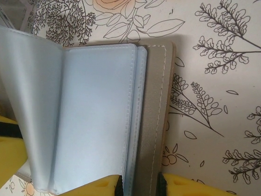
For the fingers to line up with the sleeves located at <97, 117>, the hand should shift 0.9 inches left.
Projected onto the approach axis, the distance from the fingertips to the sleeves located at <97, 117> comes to 0.8 inches.
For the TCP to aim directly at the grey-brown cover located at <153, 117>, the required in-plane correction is 0.2 inches right and 1.3 inches up.
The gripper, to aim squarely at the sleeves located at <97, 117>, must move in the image up.
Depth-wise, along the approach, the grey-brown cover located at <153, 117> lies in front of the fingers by 0.4 inches.
